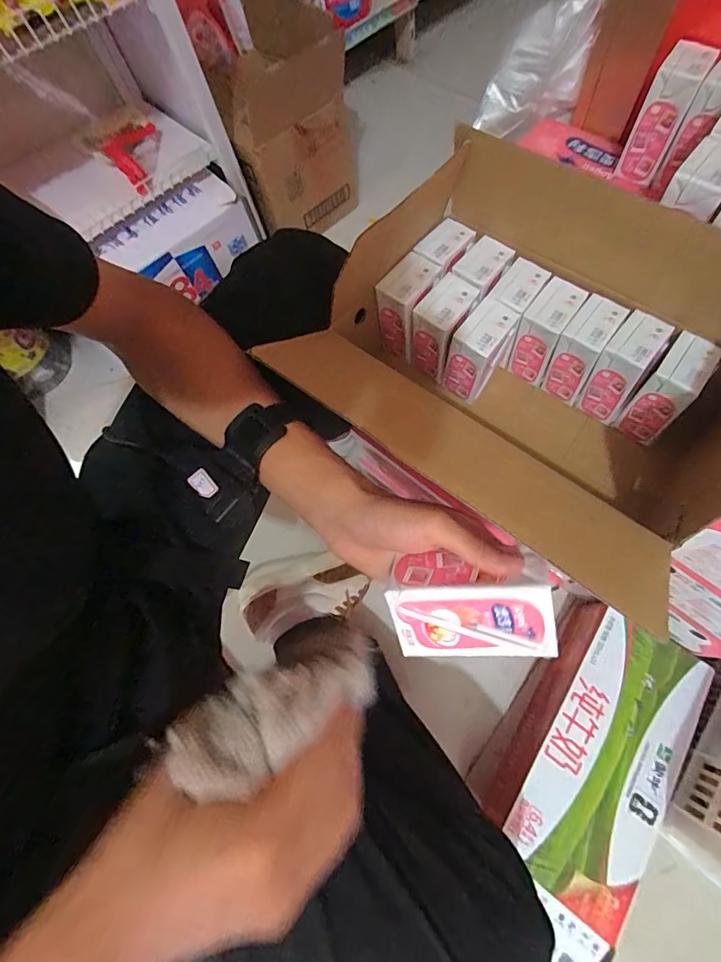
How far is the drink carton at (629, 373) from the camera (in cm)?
46.2
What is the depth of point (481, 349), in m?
0.454
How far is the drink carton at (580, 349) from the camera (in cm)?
47.7
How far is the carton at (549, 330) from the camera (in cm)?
48.9
